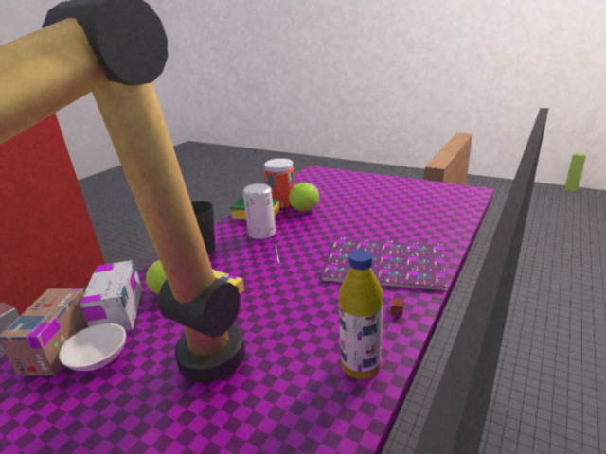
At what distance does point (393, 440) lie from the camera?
1.376m

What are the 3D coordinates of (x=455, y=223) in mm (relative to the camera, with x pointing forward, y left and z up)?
(1002, -372, 8)

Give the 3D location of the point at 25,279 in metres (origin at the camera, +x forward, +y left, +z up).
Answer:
(2.050, 1.384, -0.262)

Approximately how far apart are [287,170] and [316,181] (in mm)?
233

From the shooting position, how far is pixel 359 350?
0.569 metres

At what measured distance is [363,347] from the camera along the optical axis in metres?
0.566

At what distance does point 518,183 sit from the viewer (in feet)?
2.013

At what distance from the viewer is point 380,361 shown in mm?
600

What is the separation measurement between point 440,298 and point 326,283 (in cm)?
21.5

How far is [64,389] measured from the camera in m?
0.613

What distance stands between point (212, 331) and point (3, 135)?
0.347m

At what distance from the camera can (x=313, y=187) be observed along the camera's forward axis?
3.600 ft

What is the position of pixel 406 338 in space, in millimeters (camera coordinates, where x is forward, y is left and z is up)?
(662, -167, -179)

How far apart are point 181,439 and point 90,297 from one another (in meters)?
0.305

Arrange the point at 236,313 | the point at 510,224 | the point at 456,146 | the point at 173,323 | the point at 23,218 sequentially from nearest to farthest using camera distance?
the point at 510,224
the point at 236,313
the point at 173,323
the point at 23,218
the point at 456,146

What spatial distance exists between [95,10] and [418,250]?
0.717 meters

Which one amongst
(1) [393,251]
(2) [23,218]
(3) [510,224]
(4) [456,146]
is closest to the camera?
(3) [510,224]

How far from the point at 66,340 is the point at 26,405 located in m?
0.106

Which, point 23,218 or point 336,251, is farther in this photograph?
point 23,218

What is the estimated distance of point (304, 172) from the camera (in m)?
1.406

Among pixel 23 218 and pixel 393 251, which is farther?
pixel 23 218

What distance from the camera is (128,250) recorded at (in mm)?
2693
